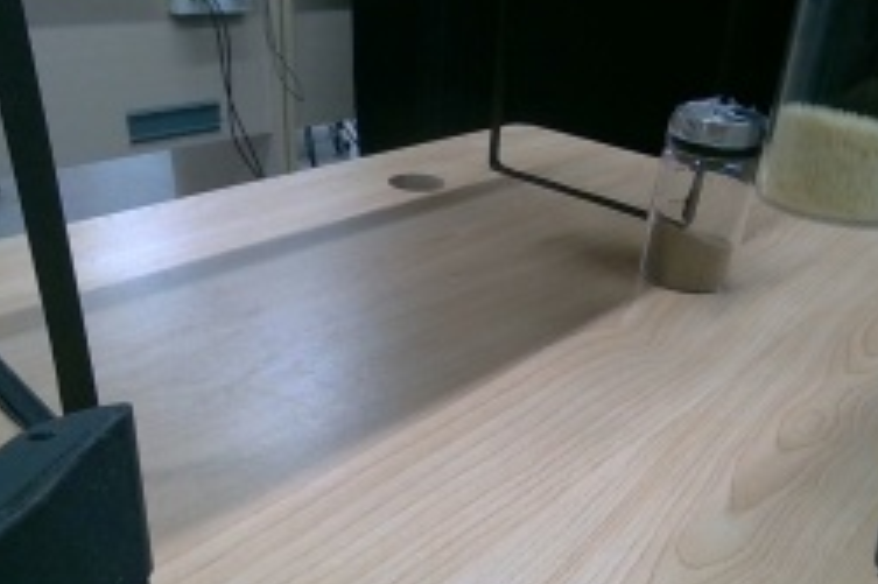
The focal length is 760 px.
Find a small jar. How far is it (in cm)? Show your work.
Location: (715, 127)
Edges: (682, 287), (722, 99)
Apparent size = sqrt((722 - 682)**2 + (287 - 99)**2) = 192 px
Actual size ~ 11.9 cm
Depth = focal length * actual size / apparent size = 760 * 11.9 / 192 = 47.1 cm
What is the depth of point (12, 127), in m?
0.235
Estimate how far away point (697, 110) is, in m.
0.467
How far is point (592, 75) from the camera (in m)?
1.477
